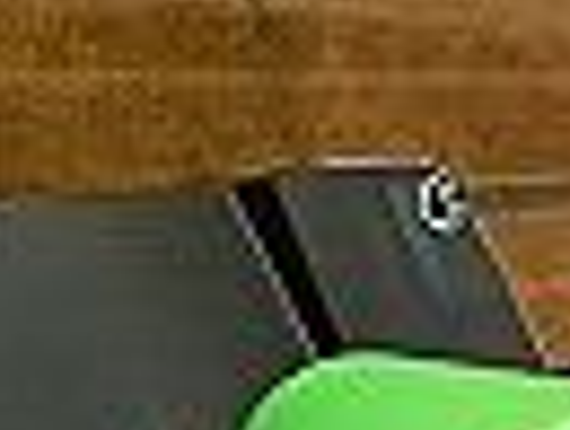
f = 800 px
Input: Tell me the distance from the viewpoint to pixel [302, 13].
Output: Roughly 1.22 m.
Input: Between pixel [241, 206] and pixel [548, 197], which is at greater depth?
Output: Pixel [548, 197].
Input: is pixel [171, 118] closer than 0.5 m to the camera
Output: No.
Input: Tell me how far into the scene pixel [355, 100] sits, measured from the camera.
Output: Roughly 1.23 m.
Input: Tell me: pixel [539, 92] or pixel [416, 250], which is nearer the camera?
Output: Pixel [416, 250].
